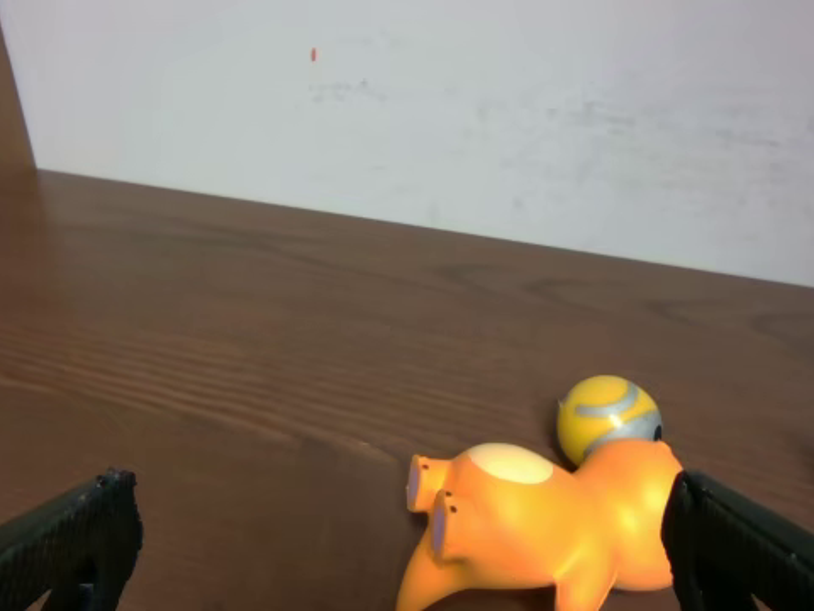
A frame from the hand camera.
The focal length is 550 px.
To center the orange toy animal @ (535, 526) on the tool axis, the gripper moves 57 mm right and 104 mm down.
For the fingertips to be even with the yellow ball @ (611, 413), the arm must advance 173 mm.
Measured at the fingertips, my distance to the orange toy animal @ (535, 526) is 148 mm.
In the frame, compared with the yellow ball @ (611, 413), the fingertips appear lower.
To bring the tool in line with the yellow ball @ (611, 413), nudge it right.
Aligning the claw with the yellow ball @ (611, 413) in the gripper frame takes 119 mm right and 112 mm down.
